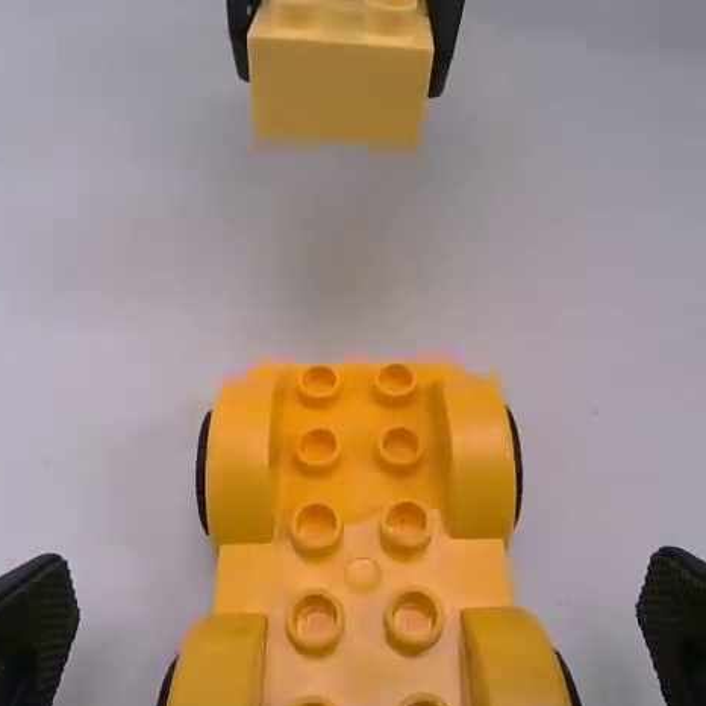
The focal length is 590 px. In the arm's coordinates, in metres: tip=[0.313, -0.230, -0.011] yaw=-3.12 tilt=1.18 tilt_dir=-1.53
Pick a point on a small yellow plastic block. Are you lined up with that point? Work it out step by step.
Small yellow plastic block: at (338, 67)
Going straight down, the gripper lands at: (361, 597)
Error right in the picture ≈ 0.000 m
Error up in the picture ≈ 0.070 m
Picture right, in the arm's axes = (cos(yaw), sin(yaw)) = (cos(-3.12), sin(-3.12)) = (-1.000, -0.022)
Picture up, in the arm's axes = (-sin(yaw), cos(yaw)) = (0.022, -1.000)
Move = error right × picture right + error up × picture up = 0.000 × (-1.000, -0.022) + 0.070 × (0.022, -1.000) = (0.002, -0.070) m
New position = tip + move = (0.313, -0.230) + (0.002, -0.070) = (0.315, -0.300) m
Length of the move = √(0.002² + (-0.070)²) = 0.070 m
Lined up (within 0.02 m)? 0.070 ≥ 0.02, so no
